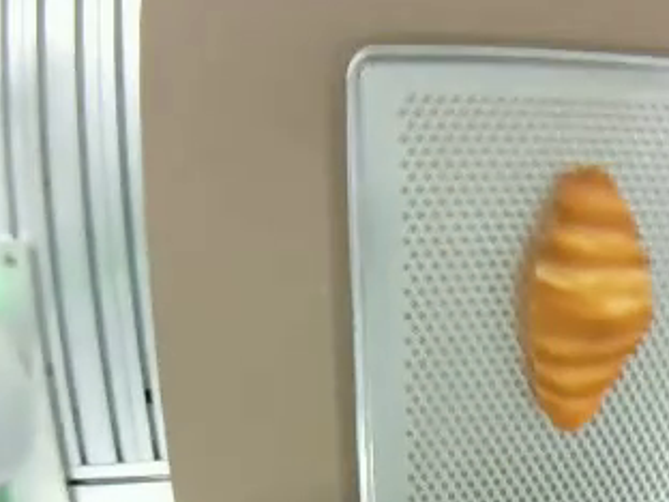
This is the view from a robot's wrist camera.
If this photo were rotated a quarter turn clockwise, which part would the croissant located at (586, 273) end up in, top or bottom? bottom
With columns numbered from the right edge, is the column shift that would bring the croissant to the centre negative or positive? positive
